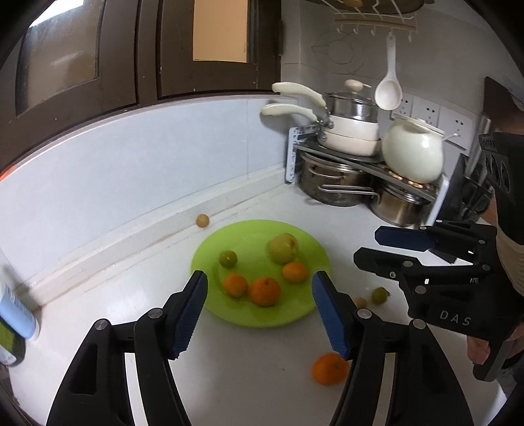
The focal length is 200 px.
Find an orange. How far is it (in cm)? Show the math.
Location: (264, 290)
Edge pixels: (249, 292), (280, 292)
Size in the image = 280 - 249 = 31 px
True size ≈ 4.1 cm
Distance from the camera = focal length × true size / size in the image = 200 × 4.1 / 31 = 26.5 cm
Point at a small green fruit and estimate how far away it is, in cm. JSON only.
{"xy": [228, 259], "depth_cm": 30.5}
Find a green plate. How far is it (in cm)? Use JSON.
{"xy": [248, 238], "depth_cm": 37.0}
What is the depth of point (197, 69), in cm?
32.1
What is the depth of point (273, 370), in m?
0.190
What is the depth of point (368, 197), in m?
0.497
